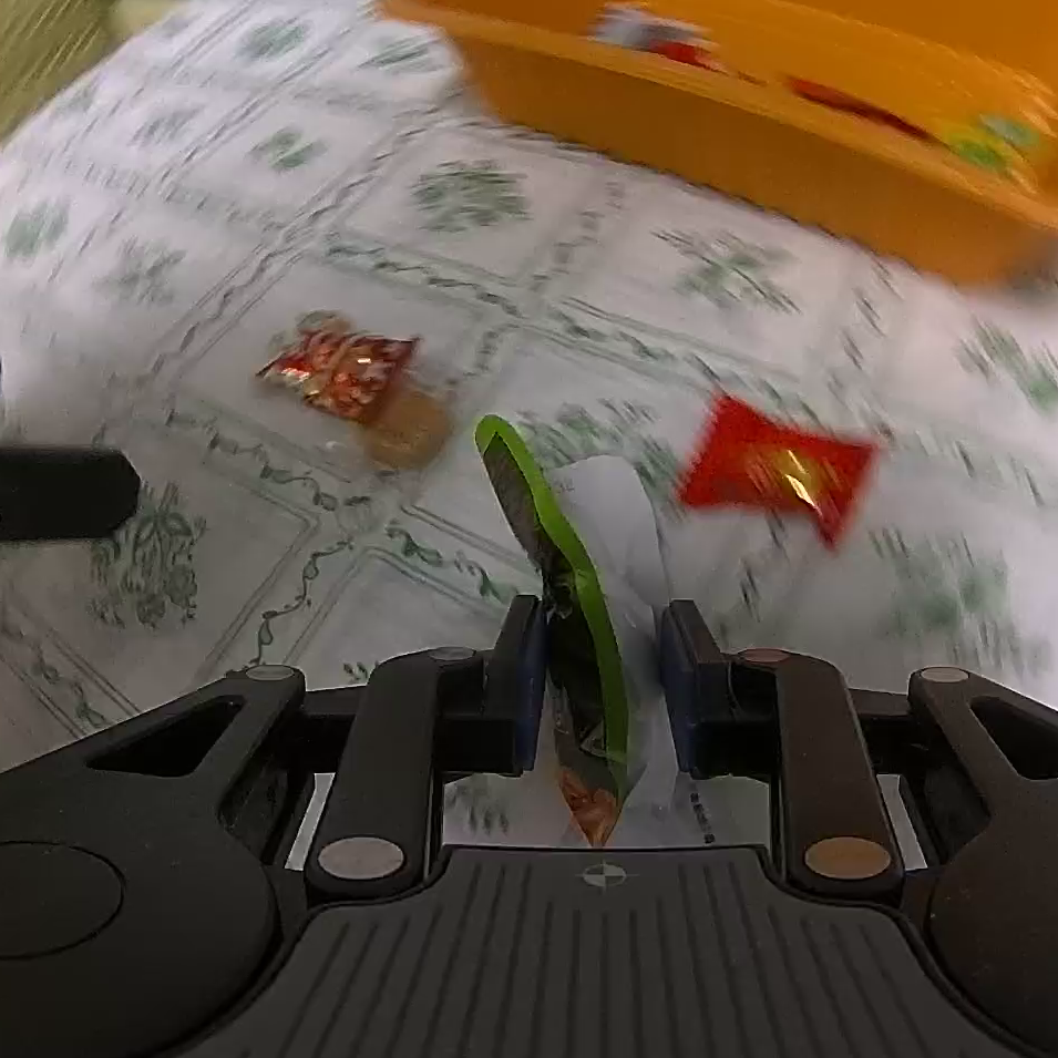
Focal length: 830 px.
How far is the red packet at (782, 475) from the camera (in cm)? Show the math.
True span ≈ 4.2 cm
Edges: (699, 448), (854, 500)
Span in pixels = sqrt((854 - 699)^2 + (500 - 448)^2) = 163 px
Distance from the camera = focal length * true span / span in pixels = 830 * 4.2 / 163 = 21.4 cm
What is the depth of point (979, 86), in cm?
33.1
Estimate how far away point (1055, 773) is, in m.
0.070
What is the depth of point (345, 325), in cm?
26.1
